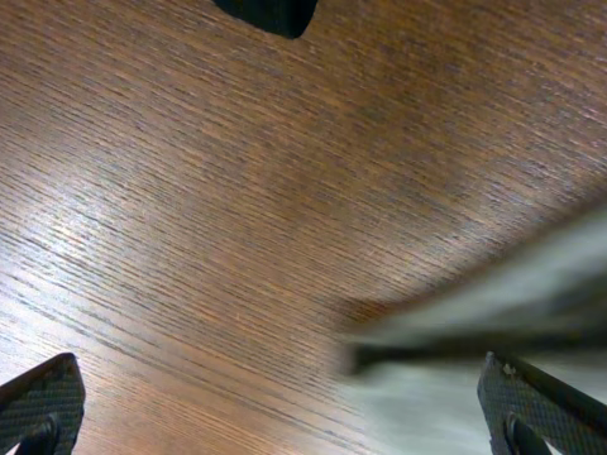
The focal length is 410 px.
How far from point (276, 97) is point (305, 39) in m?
0.01

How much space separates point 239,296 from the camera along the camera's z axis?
0.14 meters

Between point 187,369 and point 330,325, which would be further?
point 187,369

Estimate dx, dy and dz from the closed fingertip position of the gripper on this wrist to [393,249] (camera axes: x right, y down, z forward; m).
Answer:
(0.031, -0.028, 0.023)

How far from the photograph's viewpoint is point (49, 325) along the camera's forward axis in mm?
157

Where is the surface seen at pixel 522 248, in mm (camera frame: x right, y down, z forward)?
(58, 6, 112)

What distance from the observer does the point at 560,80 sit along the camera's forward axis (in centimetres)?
9.3

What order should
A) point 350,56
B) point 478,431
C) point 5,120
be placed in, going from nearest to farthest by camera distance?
1. point 350,56
2. point 5,120
3. point 478,431

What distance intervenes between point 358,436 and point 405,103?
0.12 m

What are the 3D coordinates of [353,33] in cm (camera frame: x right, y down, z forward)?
(1.1, -4.4, 9.5)

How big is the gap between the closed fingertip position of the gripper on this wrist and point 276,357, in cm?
5.1

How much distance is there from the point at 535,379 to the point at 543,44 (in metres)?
0.07

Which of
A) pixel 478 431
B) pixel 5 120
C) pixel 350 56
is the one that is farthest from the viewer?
pixel 478 431

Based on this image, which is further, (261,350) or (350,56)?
(261,350)

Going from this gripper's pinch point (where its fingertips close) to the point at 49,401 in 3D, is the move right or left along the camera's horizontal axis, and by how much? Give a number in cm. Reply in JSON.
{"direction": "left", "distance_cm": 4.5}

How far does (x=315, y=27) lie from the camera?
3.74 inches

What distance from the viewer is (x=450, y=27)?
9.1 centimetres

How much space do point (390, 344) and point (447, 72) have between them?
8.3 cm

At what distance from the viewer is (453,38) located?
0.09m

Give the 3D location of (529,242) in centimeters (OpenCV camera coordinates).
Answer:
(6.0, 0.4, 11.1)

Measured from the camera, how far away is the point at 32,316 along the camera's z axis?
15.6 centimetres

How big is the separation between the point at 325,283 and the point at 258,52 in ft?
0.22

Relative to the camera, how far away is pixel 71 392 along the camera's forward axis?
0.287 ft

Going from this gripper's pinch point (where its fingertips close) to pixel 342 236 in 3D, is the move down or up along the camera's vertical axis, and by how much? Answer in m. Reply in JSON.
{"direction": "up", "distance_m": 0.031}

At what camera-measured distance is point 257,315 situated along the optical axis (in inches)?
5.39

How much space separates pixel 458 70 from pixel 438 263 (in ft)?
0.17

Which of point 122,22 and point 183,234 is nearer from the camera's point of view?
point 122,22
